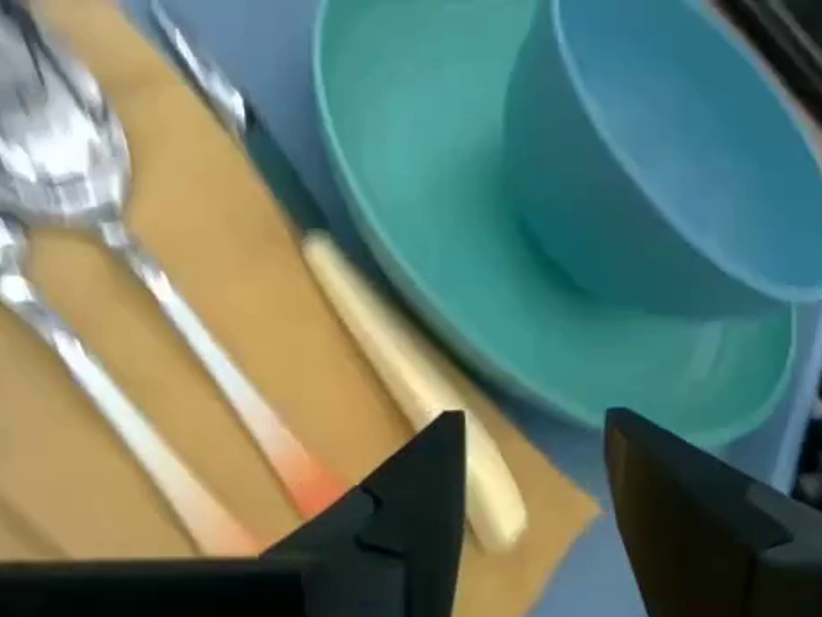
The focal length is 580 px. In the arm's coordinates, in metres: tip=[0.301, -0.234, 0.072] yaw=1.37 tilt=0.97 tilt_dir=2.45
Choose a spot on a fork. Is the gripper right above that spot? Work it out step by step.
Fork: pixel (20, 298)
Where the gripper would land: (375, 488)
Gap right in the picture ≈ -0.091 m
Gap up in the picture ≈ 0.034 m
Picture right, in the arm's axes = (cos(yaw), sin(yaw)) = (cos(1.37), sin(1.37)) = (0.199, 0.980)
Picture up, in the arm's axes = (-sin(yaw), cos(yaw)) = (-0.980, 0.199)
Move = gap right × picture right + gap up × picture up = -0.091 × (0.199, 0.980) + 0.034 × (-0.980, 0.199) = (-0.051, -0.082) m
Goal = tip + move = (0.301, -0.234) + (-0.051, -0.082) = (0.250, -0.316) m
Distance to move = √((-0.051)² + (-0.082)²) = 0.097 m
Lined up (within 0.02 m)? 0.097 ≥ 0.02, so no
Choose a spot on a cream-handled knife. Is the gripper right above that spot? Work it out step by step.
Cream-handled knife: pixel (403, 377)
Where the gripper would land: (375, 488)
Gap right in the picture ≈ 0.004 m
Gap up in the picture ≈ 0.032 m
Picture right, in the arm's axes = (cos(yaw), sin(yaw)) = (cos(1.37), sin(1.37)) = (0.199, 0.980)
Picture up, in the arm's axes = (-sin(yaw), cos(yaw)) = (-0.980, 0.199)
Move = gap right × picture right + gap up × picture up = 0.004 × (0.199, 0.980) + 0.032 × (-0.980, 0.199) = (-0.031, 0.010) m
Goal = tip + move = (0.301, -0.234) + (-0.031, 0.010) = (0.270, -0.224) m
Distance to move = √((-0.031)² + 0.010²) = 0.033 m
Lined up (within 0.02 m)? 0.033 ≥ 0.02, so no
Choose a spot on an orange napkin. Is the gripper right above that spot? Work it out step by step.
Orange napkin: pixel (172, 234)
Where the gripper would land: (375, 488)
Gap right in the picture ≈ -0.065 m
Gap up in the picture ≈ 0.064 m
Picture right, in the arm's axes = (cos(yaw), sin(yaw)) = (cos(1.37), sin(1.37)) = (0.199, 0.980)
Picture up, in the arm's axes = (-sin(yaw), cos(yaw)) = (-0.980, 0.199)
Move = gap right × picture right + gap up × picture up = -0.065 × (0.199, 0.980) + 0.064 × (-0.980, 0.199) = (-0.076, -0.051) m
Goal = tip + move = (0.301, -0.234) + (-0.076, -0.051) = (0.225, -0.285) m
Distance to move = √((-0.076)² + (-0.051)²) = 0.092 m
Lined up (within 0.02 m)? 0.092 ≥ 0.02, so no
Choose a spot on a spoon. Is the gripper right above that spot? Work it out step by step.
Spoon: pixel (72, 163)
Where the gripper would land: (375, 488)
Gap right in the picture ≈ -0.092 m
Gap up in the picture ≈ 0.074 m
Picture right, in the arm's axes = (cos(yaw), sin(yaw)) = (cos(1.37), sin(1.37)) = (0.199, 0.980)
Picture up, in the arm's axes = (-sin(yaw), cos(yaw)) = (-0.980, 0.199)
Move = gap right × picture right + gap up × picture up = -0.092 × (0.199, 0.980) + 0.074 × (-0.980, 0.199) = (-0.091, -0.075) m
Goal = tip + move = (0.301, -0.234) + (-0.091, -0.075) = (0.210, -0.309) m
Distance to move = √((-0.091)² + (-0.075)²) = 0.118 m
Lined up (within 0.02 m)? 0.118 ≥ 0.02, so no
